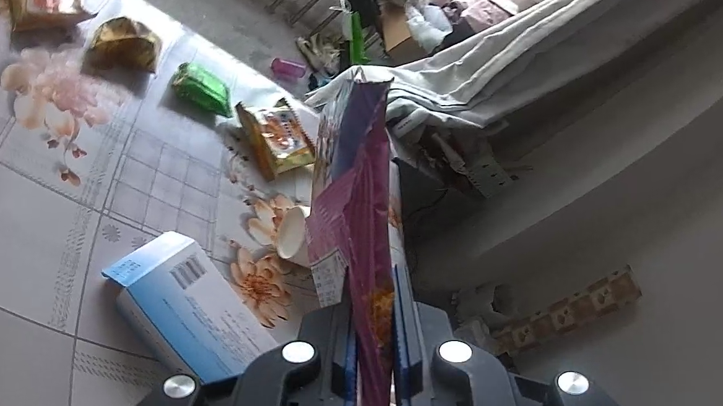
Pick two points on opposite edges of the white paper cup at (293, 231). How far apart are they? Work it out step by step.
Real size: about 5.7 cm
Edge pixels: (293, 207), (293, 262)
Apparent size = 262 - 207 = 55 px
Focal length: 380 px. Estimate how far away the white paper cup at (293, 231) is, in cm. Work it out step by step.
Depth = focal length * real size / apparent size = 380 * 5.7 / 55 = 39.4 cm
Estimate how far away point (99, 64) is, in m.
0.291
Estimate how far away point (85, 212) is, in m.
0.225
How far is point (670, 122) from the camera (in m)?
1.029
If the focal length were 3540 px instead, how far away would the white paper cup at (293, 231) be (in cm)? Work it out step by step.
Depth = focal length * real size / apparent size = 3540 * 5.7 / 55 = 366.9 cm
